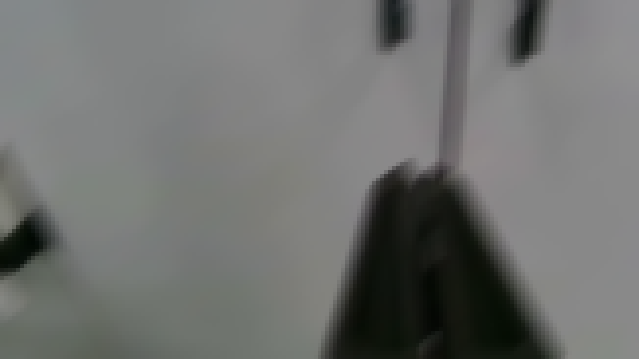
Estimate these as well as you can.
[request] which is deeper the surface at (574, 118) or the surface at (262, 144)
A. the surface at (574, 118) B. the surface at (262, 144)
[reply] B
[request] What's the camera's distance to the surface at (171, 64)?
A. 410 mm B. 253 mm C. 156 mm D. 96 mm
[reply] A
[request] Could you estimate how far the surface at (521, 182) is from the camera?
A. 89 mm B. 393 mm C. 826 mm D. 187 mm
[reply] B
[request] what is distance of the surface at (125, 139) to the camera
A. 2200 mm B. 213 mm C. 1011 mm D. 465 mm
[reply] D
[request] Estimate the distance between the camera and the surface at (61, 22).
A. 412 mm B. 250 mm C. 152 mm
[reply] A
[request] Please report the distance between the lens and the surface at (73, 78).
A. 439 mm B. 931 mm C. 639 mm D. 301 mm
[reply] A
